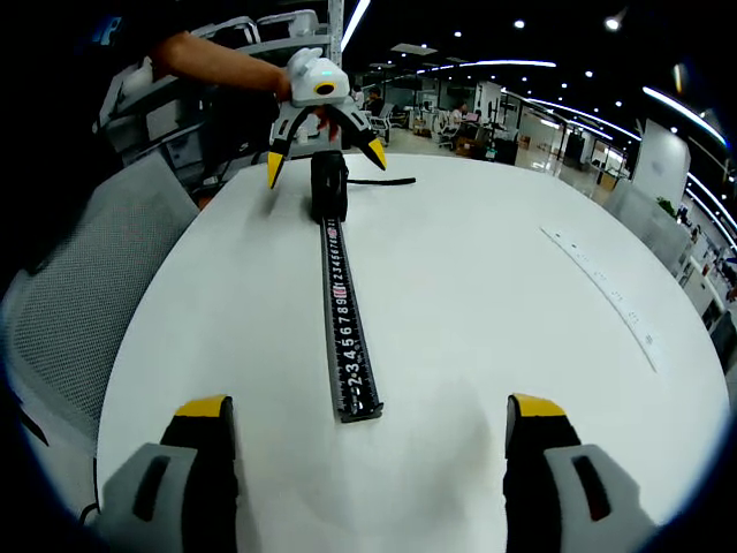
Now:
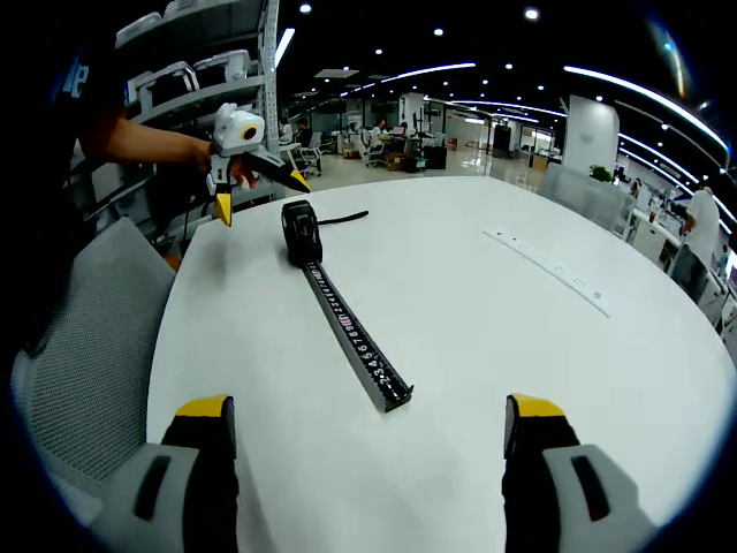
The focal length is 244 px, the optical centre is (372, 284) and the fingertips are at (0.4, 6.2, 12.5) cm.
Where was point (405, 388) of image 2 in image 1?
[375, 402]
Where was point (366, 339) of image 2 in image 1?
[355, 320]
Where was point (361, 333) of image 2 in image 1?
[352, 311]
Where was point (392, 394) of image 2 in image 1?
[356, 404]
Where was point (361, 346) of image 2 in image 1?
[344, 327]
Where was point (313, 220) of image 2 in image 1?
[341, 173]
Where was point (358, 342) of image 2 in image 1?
[344, 322]
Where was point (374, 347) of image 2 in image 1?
[360, 333]
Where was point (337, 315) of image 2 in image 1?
[334, 283]
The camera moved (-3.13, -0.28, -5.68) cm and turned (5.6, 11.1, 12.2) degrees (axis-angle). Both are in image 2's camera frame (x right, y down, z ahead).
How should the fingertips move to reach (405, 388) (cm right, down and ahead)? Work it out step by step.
Same point in image 1: (375, 402)
Lens distortion: small
Without the rotation = (375, 402) rotated by (-5.6, -11.1, -12.2) degrees = (356, 435)
Shift in x = 356 - 405 = -49 px
Pixels from centre = 356 - 372 = -16 px
Depth = (focal length * move right - pixels from centre * move ahead) / shift = (244 * (-3.13) - (-16) * (-5.68)) / (-49) = (-763.72 - 90.88) / (-49) = -854.6 / (-49) = 17.4 cm
Right of the camera ~ 2.5 cm
Down from the camera ~ 8.0 cm
Offset = (right, down, depth) - fingertips = (2.5, 8.0, 17.4) - (0.4, 6.2, 12.5) = (2.1, 1.8, 4.9) cm
If I closed now, would that point be between the fingertips? no
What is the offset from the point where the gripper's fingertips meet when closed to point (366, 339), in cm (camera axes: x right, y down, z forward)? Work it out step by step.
Same point in image 1: (355, 320)
Lens distortion: small
Without the rotation = (355, 320) rotated by (-5.6, -11.1, -12.2) degrees = (317, 354)
Shift in x = 317 - 366 = -49 px
Pixels from centre = 317 - 372 = -55 px
Depth = (focal length * move right - pixels from centre * move ahead) / shift = (244 * (-3.13) - (-55) * (-5.68)) / (-49) = (-763.72 - 312.4) / (-49) = -1076.12 / (-49) = 22.0 cm
Right of the camera = (x - centre x) * depth / focal length = (366 - 372) * 22.0 / 244 = -0.5 cm
Down from the camera = (y - centre y) * depth / focal length = (339 - 284) * 22.0 / 244 = 5.0 cm
Offset = (right, down, depth) - fingertips = (-0.5, 5.0, 22.0) - (0.4, 6.2, 12.5) = (-0.9, -1.2, 9.5) cm
If I closed now, would that point be between the fingertips? no
